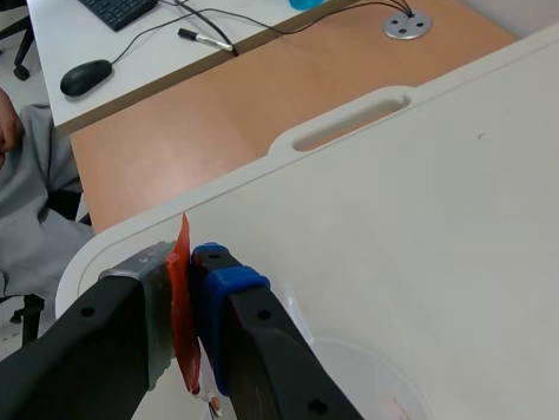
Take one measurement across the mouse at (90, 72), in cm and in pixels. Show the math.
True size ≈ 10.2 cm
Edges: (62, 91), (107, 61)
Size in the image = √((107 − 62)² + (91 − 61)²) = 54 px
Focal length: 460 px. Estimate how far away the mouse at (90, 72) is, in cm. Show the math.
Depth = focal length × true size / size in the image = 460 × 10.2 / 54 = 86.9 cm
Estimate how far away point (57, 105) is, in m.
0.86
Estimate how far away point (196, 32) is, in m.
0.88
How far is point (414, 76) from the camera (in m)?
0.70
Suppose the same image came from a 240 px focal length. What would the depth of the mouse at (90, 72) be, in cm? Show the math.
Depth = focal length × true size / size in the image = 240 × 10.2 / 54 = 45.3 cm
